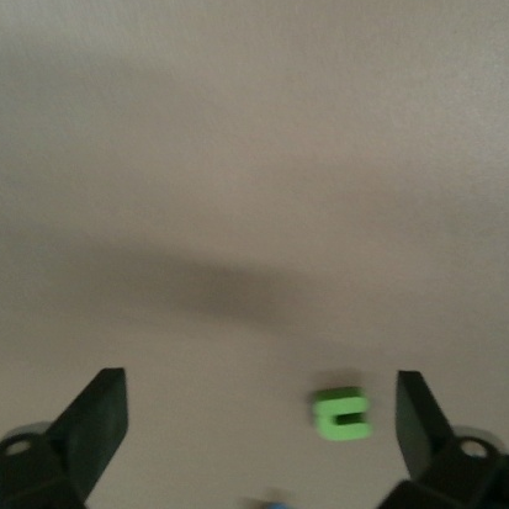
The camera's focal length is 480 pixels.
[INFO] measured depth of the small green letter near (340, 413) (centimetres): 22
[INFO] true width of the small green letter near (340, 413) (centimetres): 3
